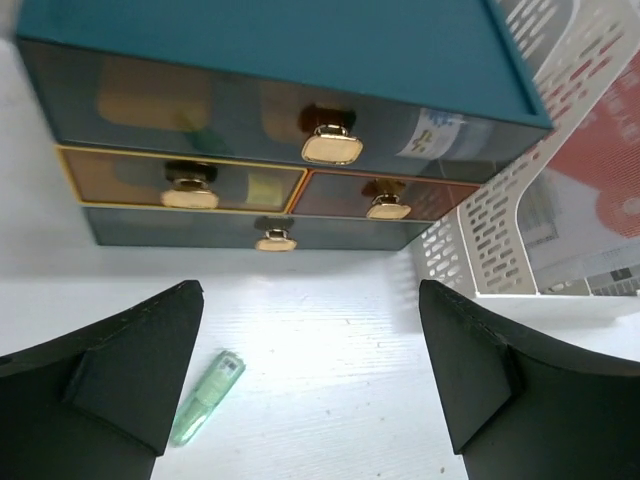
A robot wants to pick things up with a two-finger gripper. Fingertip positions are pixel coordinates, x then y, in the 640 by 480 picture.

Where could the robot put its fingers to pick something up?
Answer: [[185, 379], [228, 411]]

